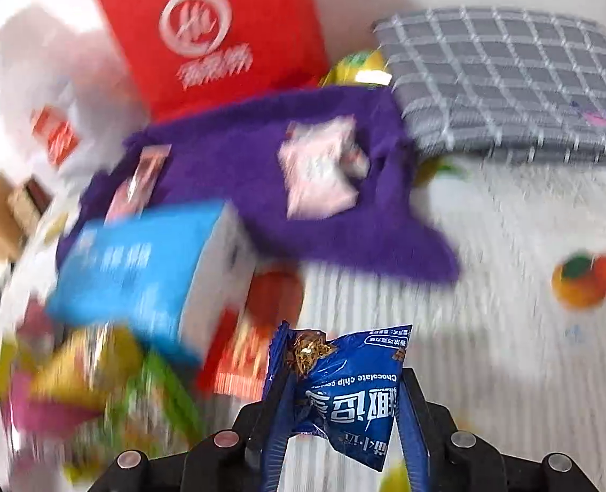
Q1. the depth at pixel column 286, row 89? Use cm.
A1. 35 centimeters.

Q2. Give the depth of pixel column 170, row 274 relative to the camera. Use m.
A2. 0.17 meters.

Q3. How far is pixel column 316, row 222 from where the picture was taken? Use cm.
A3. 20 centimeters.

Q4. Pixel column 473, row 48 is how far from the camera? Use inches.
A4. 11 inches.

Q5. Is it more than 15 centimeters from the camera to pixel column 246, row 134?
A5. Yes.

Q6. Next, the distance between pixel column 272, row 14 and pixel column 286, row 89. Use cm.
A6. 10 centimeters.

